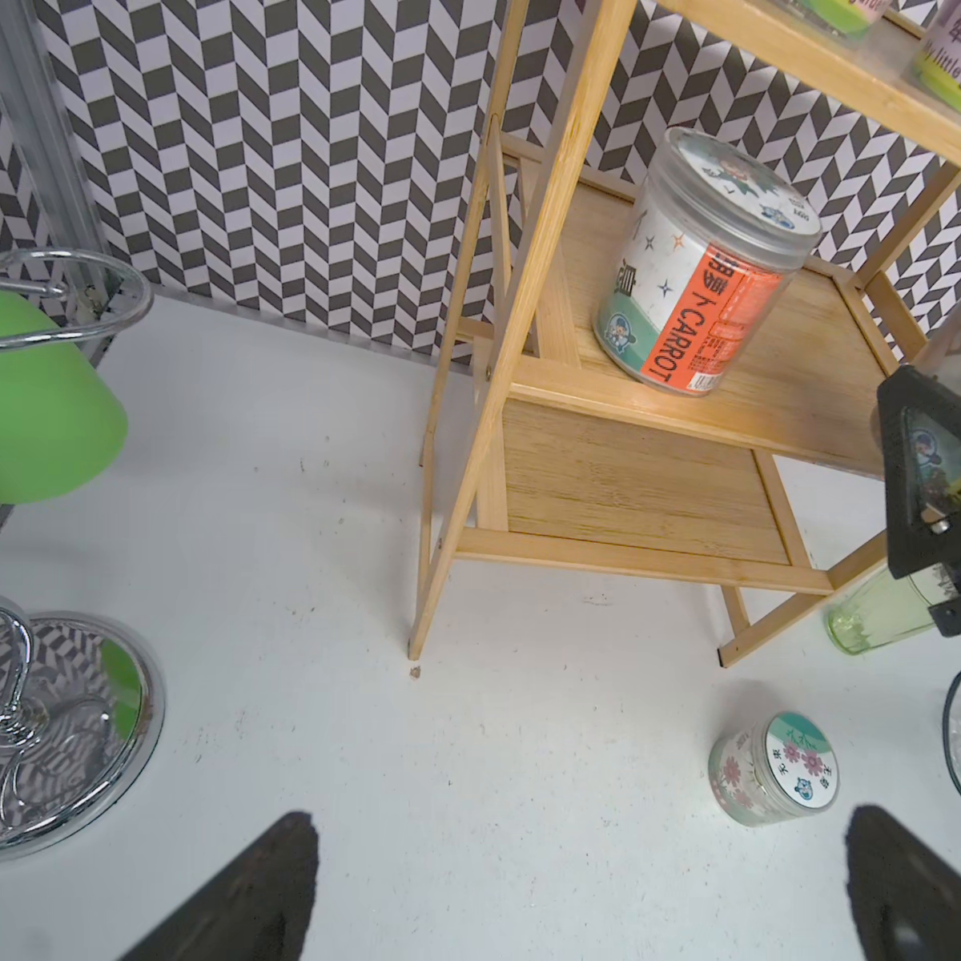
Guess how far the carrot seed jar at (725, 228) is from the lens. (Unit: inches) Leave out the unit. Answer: 8.8
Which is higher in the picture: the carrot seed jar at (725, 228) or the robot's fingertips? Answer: the carrot seed jar at (725, 228)
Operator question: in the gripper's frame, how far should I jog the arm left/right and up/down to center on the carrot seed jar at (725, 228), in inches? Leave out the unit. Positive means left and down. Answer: [-2.8, -3.4]
